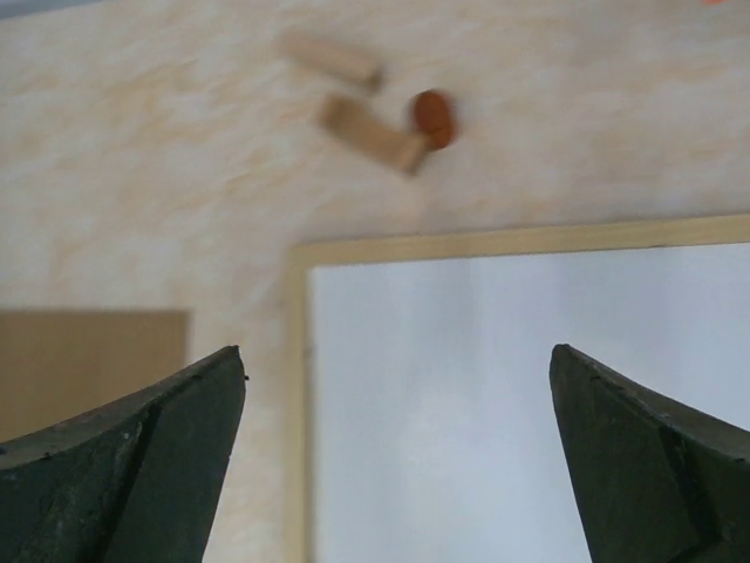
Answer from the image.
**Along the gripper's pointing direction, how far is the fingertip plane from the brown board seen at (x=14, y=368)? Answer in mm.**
Roughly 118 millimetres.

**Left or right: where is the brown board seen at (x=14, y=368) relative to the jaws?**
Left.

